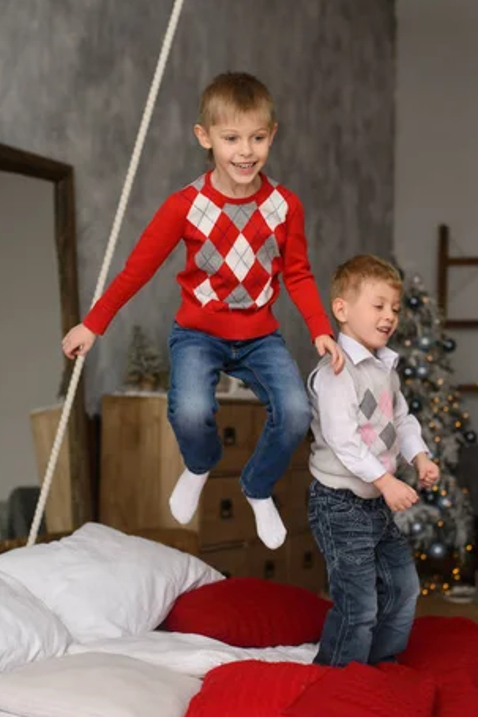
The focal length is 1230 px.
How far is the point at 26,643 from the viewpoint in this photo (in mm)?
3020

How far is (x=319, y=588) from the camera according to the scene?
248 inches

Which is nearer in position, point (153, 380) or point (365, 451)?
point (365, 451)

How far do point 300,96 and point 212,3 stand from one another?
3.77ft

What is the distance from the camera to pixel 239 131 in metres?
2.68

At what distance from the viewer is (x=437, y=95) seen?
860 centimetres

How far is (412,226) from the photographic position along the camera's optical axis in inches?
341

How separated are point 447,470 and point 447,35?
3301 millimetres

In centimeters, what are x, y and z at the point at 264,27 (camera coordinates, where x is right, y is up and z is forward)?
(14, 184, 680)

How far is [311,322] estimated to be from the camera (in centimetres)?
289

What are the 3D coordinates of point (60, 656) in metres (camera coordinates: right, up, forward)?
(-0.43, -0.71, 2.93)

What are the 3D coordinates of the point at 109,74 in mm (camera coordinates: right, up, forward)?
(-564, 1239, 5349)

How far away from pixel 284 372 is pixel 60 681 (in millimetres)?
859

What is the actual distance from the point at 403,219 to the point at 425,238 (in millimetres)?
224

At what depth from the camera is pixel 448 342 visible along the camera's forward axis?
7118 millimetres

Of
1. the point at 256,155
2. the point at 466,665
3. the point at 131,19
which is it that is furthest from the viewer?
the point at 131,19

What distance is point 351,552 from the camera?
10.2 feet

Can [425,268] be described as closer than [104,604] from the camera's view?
No

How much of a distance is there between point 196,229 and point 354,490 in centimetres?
79

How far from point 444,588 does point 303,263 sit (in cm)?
437

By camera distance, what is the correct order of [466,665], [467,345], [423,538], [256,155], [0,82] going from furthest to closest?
[467,345] → [423,538] → [0,82] → [466,665] → [256,155]

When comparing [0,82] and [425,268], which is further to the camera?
[425,268]

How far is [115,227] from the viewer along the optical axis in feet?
10.3
